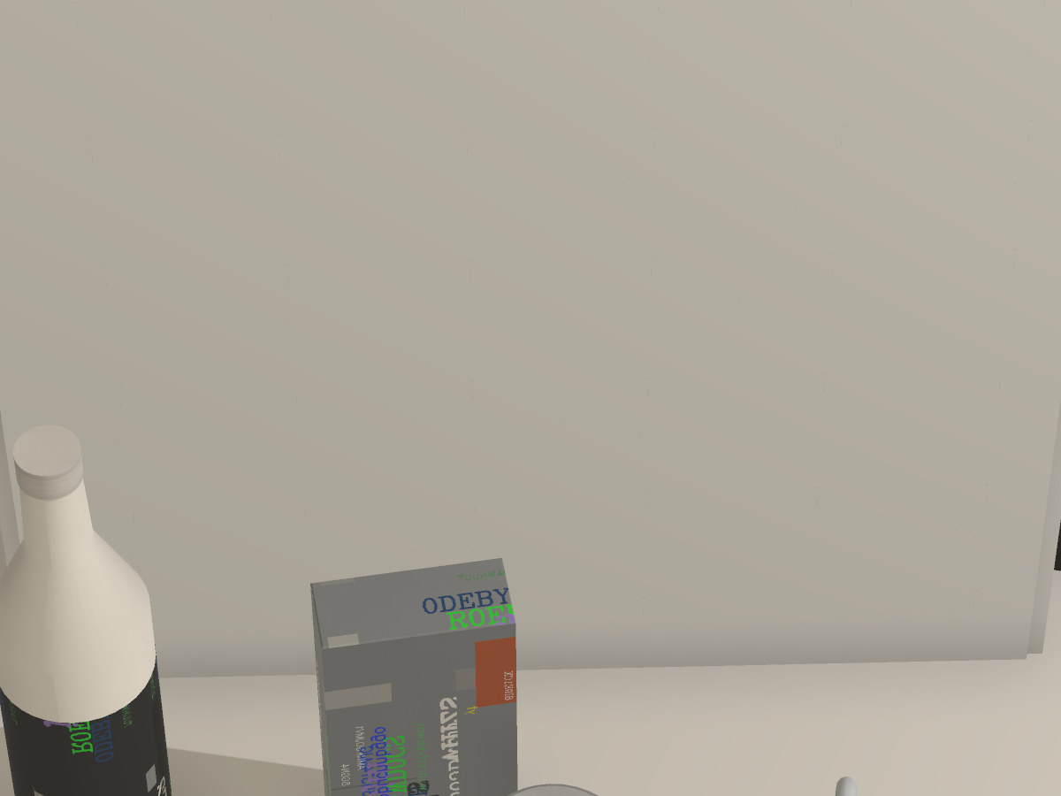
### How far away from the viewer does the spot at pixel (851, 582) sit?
The depth is 2.18 m.

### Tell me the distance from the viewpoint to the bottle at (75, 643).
1.98 m.

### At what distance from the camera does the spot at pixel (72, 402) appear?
Roughly 2.06 m.

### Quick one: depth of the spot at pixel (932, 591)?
Close to 2.18 m.

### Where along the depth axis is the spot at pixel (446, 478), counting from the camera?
It's roughly 2.11 m from the lens.

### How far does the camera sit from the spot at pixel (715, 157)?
Close to 1.94 m.

